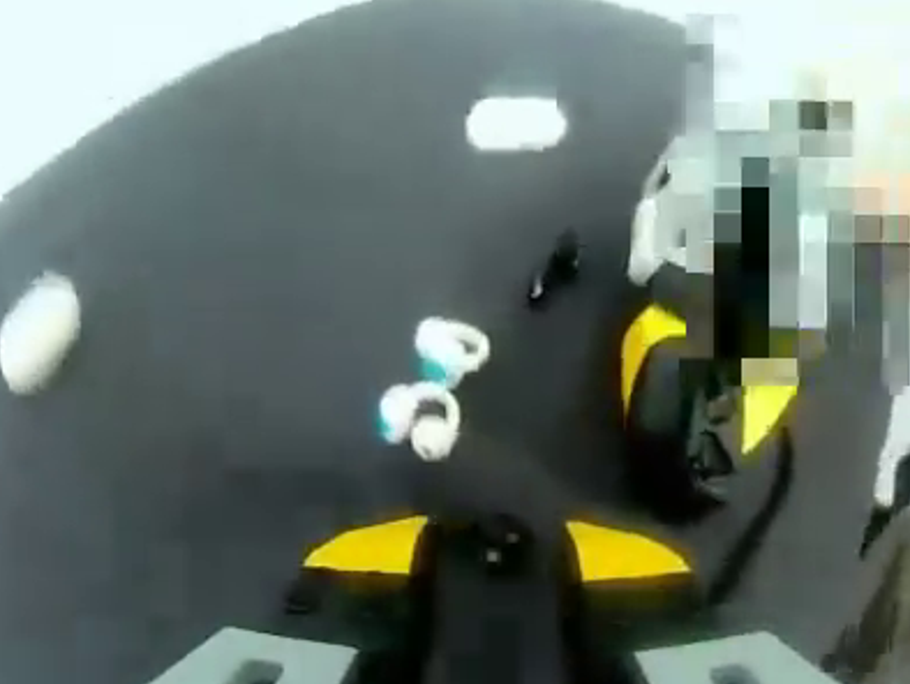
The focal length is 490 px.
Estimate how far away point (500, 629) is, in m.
0.12
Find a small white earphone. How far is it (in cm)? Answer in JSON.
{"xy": [433, 433], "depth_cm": 16.0}
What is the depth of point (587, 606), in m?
0.07
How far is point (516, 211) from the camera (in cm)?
25.5
